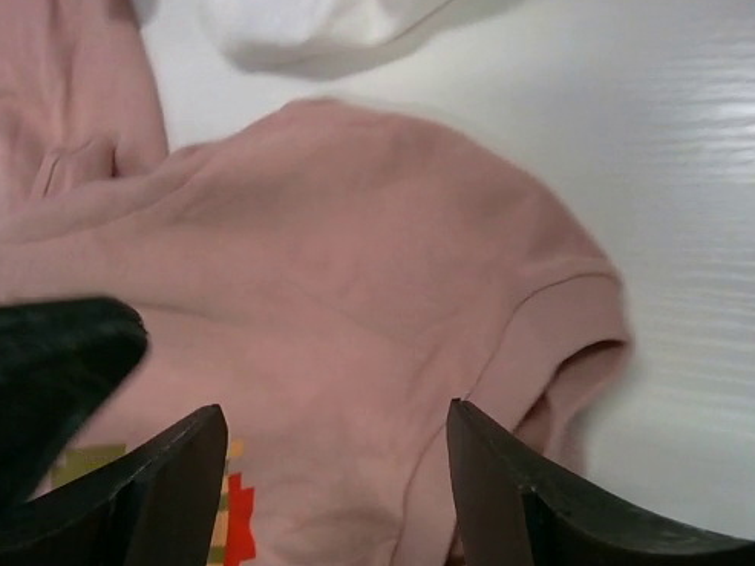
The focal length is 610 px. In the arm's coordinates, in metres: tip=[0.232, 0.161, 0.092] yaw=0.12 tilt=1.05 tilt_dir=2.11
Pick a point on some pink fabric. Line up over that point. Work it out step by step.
Pink fabric: at (334, 268)
Going straight down, the gripper lands at: (459, 400)
Gap right in the image ≈ -0.041 m
Gap up in the image ≈ 0.047 m
Image right, in the arm's axes = (cos(yaw), sin(yaw)) = (cos(0.12), sin(0.12)) = (0.993, 0.120)
Image up, in the arm's axes = (-sin(yaw), cos(yaw)) = (-0.120, 0.993)
Move = gap right × image right + gap up × image up = -0.041 × (0.993, 0.120) + 0.047 × (-0.120, 0.993) = (-0.046, 0.042) m
Target = tip + move = (0.232, 0.161) + (-0.046, 0.042) = (0.186, 0.203) m
Length of the move = √((-0.046)² + 0.042²) = 0.062 m
Lined up before the move (within 0.02 m)? 0.062 ≥ 0.02, so no
